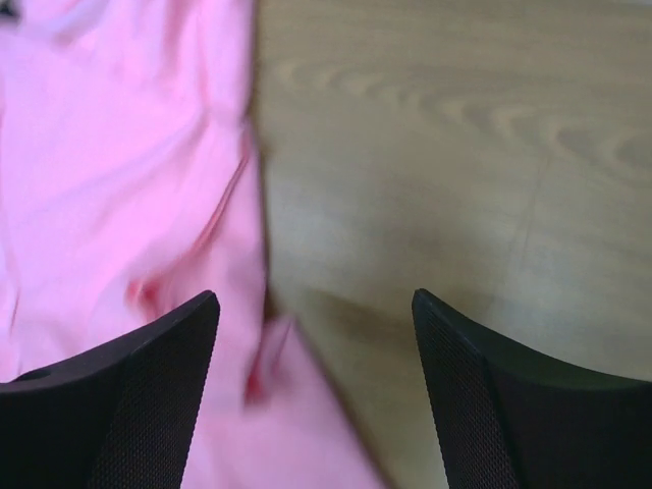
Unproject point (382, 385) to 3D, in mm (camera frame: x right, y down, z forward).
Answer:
(26, 66, 192)

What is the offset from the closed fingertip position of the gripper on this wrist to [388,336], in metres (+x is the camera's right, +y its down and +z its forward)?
(0.034, 0.023, 0.042)

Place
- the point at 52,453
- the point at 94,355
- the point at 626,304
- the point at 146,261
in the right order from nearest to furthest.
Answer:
the point at 52,453, the point at 94,355, the point at 626,304, the point at 146,261

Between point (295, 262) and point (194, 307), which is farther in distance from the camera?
point (295, 262)

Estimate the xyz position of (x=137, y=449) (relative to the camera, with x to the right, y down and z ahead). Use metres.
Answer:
(-0.043, 0.045, 0.089)

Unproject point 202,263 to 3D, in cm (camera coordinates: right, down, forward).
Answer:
(-6.7, 0.8, 21.3)

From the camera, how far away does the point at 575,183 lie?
0.171 metres

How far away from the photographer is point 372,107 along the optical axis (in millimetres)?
194

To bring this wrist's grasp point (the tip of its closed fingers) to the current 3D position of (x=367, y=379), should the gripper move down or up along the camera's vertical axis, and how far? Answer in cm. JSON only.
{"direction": "down", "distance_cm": 4.4}

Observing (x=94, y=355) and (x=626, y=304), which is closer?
(x=94, y=355)

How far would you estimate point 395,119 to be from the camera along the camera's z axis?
191 mm

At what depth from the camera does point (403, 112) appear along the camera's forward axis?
0.623ft

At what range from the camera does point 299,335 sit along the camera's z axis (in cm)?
20.3

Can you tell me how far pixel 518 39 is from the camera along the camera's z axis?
0.581 feet

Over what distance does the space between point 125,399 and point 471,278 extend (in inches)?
5.75

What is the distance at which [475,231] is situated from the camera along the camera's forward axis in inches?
7.15

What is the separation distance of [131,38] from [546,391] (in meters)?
0.264

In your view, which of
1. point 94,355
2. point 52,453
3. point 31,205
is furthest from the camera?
point 31,205

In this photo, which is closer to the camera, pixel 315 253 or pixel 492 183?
pixel 492 183

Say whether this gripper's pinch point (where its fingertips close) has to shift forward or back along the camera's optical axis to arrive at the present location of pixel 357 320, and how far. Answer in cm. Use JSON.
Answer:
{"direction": "forward", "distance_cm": 4.6}

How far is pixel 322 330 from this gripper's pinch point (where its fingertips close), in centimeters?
5.5

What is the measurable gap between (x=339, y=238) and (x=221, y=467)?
0.137 meters

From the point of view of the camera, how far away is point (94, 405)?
7.3 centimetres

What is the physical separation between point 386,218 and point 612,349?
11.1 cm

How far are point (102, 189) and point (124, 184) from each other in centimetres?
1.6

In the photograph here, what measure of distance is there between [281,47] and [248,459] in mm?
215

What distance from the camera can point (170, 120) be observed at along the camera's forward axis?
220 mm
